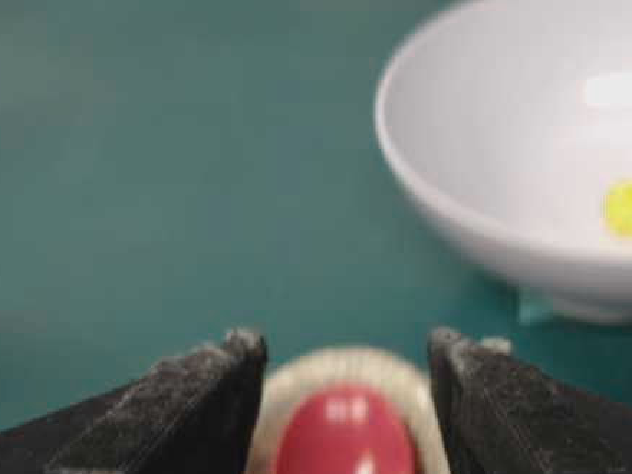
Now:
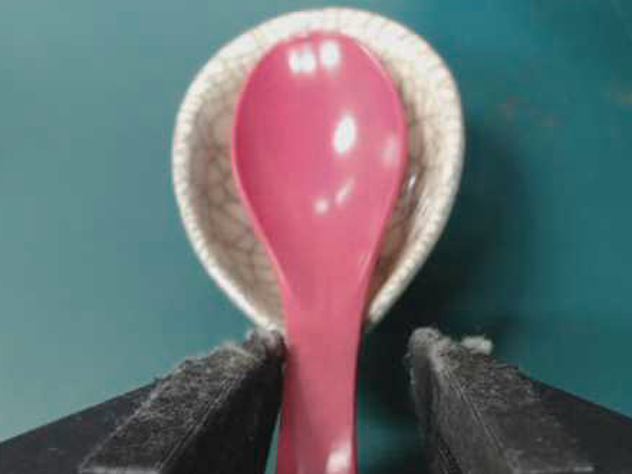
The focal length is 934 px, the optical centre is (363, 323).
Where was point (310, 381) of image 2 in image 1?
out of view
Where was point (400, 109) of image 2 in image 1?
[410, 454]
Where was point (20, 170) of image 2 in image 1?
hidden
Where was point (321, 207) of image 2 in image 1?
out of view
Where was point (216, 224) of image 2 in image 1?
out of view
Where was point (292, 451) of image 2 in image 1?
out of view
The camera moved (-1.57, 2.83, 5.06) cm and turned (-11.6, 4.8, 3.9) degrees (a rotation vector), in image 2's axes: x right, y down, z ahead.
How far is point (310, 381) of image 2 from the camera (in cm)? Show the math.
In image 1: out of view, so can't triangulate
Estimated depth ≈ 17.4 cm
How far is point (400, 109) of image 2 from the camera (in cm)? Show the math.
In image 1: (410, 454)
Lens distortion: small
Without the rotation = (410, 454) rotated by (11.6, -4.8, -3.9) degrees = (334, 263)
Shift in y = 263 − 109 = 154 px
Pixels from centre = 263 − 323 = -60 px
Depth = (focal length × move down − pixels from centre × move ahead) / shift = (934 × 2.83 − (-60) × 5.06) / 154 = (2643.22 − (-303.6)) / 154 = 2946.82 / 154 = 19.1 cm
